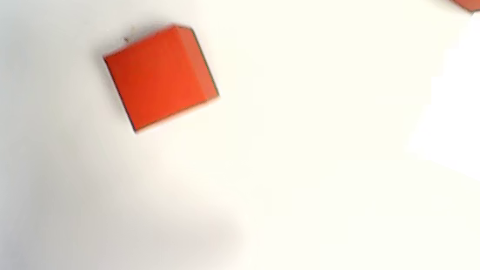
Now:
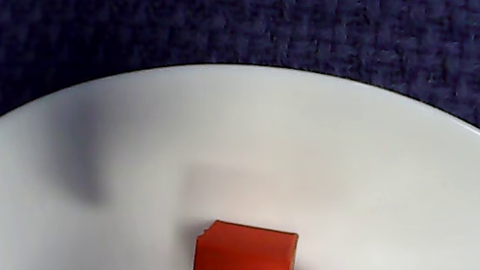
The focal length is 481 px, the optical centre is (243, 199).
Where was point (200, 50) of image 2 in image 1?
out of view
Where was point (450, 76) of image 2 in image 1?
out of view
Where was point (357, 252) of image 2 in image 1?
out of view
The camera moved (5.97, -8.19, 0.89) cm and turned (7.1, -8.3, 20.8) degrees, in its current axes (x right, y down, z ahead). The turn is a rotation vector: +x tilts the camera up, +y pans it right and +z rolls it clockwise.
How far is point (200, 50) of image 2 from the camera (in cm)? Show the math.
In image 1: out of view, so can't triangulate
Estimated depth ≈ 11.8 cm
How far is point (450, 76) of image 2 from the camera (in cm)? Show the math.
In image 1: out of view, so can't triangulate
Estimated depth ≈ 11.0 cm
